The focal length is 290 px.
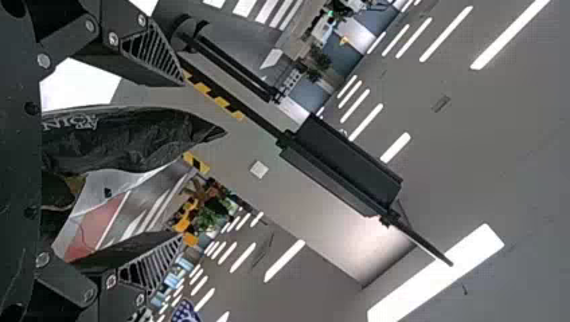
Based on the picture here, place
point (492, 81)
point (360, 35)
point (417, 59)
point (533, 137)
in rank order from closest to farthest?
point (533, 137) < point (492, 81) < point (417, 59) < point (360, 35)

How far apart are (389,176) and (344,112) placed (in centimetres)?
776.6

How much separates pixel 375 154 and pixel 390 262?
2.423 meters

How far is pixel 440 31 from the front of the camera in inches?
233.63

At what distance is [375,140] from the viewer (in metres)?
5.223

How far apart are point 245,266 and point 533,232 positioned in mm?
6823

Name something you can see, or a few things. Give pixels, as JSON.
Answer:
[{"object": "package", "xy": [127, 137]}]

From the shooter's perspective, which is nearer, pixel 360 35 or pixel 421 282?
pixel 421 282

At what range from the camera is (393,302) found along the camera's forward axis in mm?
2380

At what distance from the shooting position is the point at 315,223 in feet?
8.512

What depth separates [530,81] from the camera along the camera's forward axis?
2668 millimetres

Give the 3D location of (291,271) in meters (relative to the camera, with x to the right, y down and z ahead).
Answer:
(0.088, 1.834, 4.725)

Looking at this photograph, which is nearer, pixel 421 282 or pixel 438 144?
pixel 421 282

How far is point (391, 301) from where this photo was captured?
2.401 m

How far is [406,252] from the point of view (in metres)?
2.623

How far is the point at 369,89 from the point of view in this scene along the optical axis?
27.182ft

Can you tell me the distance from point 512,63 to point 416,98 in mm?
1749

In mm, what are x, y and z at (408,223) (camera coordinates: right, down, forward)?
(1214, 638, 2878)
